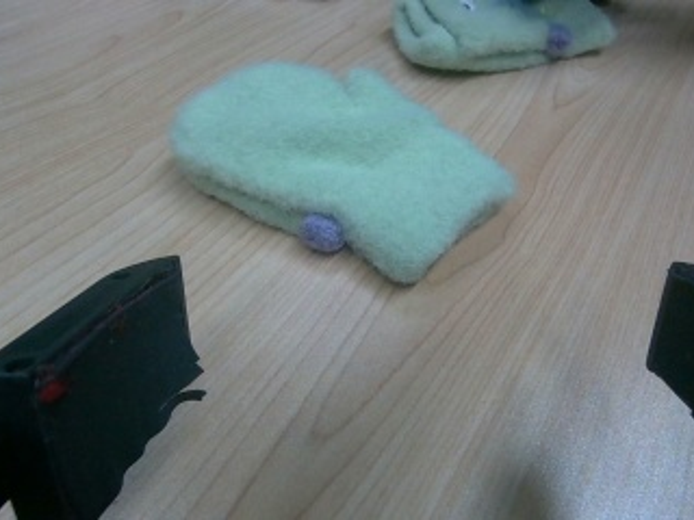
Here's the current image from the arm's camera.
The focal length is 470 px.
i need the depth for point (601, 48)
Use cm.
26.2
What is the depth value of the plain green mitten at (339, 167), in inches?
6.2
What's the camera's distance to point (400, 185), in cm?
15.3
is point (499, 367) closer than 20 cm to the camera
yep
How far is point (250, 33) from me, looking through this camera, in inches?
10.5
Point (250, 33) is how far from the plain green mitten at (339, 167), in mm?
155
